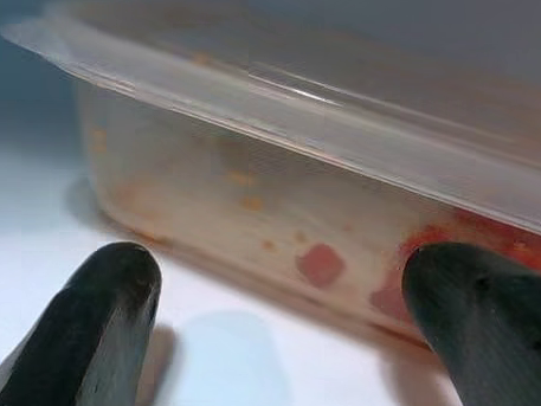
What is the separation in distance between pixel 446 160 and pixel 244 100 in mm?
42

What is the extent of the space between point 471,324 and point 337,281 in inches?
2.18

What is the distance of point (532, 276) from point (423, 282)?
21 mm

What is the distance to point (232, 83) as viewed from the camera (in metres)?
0.099

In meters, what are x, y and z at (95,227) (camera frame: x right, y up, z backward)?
(-0.055, -0.008, -0.147)

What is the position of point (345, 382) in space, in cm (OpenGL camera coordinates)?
(1.8, -4.4, -11.4)

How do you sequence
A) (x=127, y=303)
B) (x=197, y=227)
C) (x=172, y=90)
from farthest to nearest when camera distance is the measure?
1. (x=197, y=227)
2. (x=172, y=90)
3. (x=127, y=303)

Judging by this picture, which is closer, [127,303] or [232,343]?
[127,303]

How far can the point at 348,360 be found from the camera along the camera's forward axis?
120mm

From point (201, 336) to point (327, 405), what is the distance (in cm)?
3.4

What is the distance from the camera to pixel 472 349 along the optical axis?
79mm

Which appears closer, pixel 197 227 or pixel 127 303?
pixel 127 303

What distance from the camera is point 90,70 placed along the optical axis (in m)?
0.106

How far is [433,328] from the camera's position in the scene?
90 mm

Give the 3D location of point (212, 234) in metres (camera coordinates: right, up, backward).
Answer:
(-0.017, -0.010, -0.141)

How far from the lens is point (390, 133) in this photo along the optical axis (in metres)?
0.096

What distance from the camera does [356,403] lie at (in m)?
0.109

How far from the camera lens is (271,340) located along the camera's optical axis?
4.78 inches

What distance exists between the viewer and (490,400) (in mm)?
76

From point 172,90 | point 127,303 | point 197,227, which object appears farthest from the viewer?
point 197,227

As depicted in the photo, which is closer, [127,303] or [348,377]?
[127,303]

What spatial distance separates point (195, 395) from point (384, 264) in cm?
5.6

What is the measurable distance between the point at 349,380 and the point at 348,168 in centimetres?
5.2
